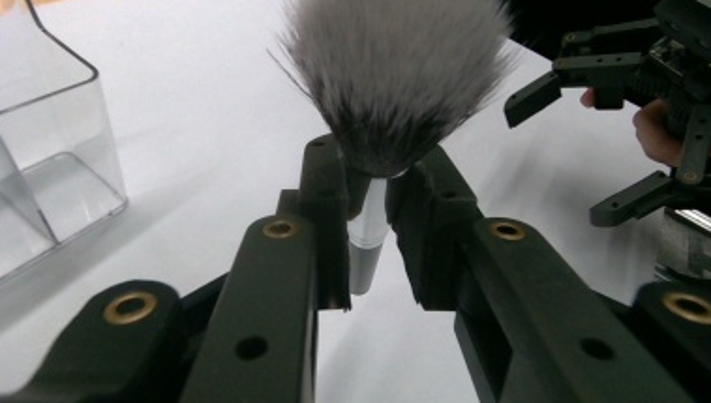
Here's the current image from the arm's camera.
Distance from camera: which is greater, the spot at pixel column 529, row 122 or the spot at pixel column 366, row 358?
the spot at pixel column 529, row 122

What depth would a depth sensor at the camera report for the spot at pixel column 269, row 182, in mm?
~267 millimetres

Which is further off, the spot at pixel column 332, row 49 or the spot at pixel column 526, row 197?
the spot at pixel column 526, row 197

